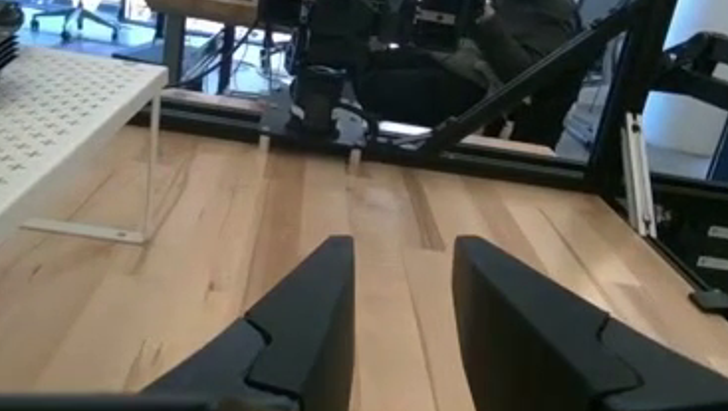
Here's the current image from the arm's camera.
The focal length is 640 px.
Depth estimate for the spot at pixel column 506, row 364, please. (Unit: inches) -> 3.3 in
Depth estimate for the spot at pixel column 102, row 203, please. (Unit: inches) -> 21.3 in
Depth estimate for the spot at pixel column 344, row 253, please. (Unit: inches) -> 3.9 in
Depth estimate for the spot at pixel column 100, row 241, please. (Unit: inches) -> 19.1 in
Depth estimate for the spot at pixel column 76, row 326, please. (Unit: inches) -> 15.3 in
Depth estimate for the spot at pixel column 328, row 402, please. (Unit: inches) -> 2.9 in
